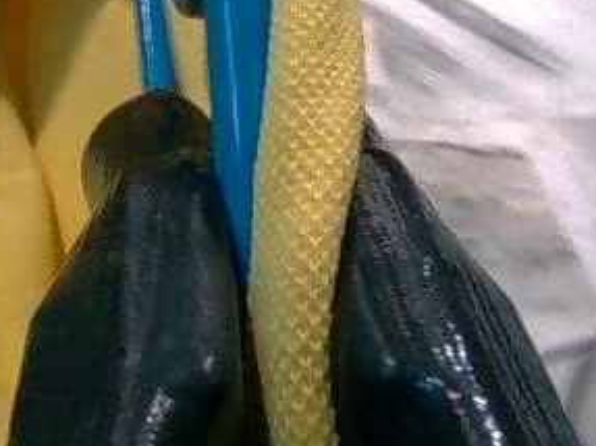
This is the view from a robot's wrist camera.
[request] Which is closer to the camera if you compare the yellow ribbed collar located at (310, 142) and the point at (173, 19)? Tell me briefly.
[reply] The yellow ribbed collar located at (310, 142), it seems.
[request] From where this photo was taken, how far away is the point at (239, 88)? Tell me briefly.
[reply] Its depth is about 7 centimetres.
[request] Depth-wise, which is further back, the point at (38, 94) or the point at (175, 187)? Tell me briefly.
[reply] the point at (38, 94)
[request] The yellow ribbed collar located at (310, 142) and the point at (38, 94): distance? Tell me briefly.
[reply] roughly 11 centimetres
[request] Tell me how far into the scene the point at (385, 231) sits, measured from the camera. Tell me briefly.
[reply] The camera is 6 centimetres from the point at (385, 231).
